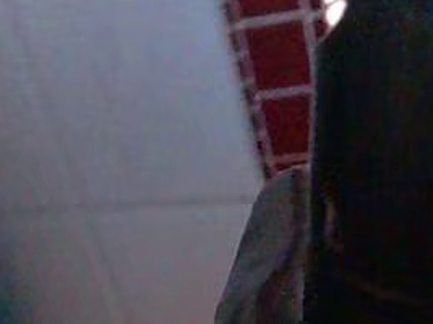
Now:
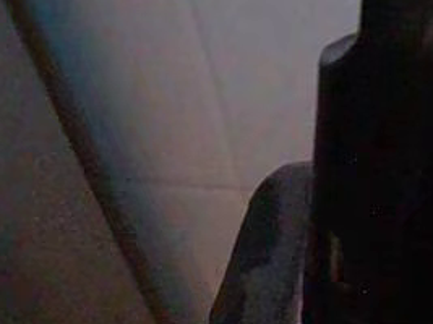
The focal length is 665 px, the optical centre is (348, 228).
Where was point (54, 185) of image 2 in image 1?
out of view
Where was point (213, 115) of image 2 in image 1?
out of view
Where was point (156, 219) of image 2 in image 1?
out of view
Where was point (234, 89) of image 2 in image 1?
out of view
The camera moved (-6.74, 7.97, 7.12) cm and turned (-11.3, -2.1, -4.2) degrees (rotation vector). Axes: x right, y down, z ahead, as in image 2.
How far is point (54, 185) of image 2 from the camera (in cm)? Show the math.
Same point in image 1: out of view, so can't triangulate
Depth ≈ 51.8 cm
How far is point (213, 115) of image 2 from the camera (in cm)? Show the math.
Same point in image 1: out of view, so can't triangulate
Depth ≈ 58.8 cm
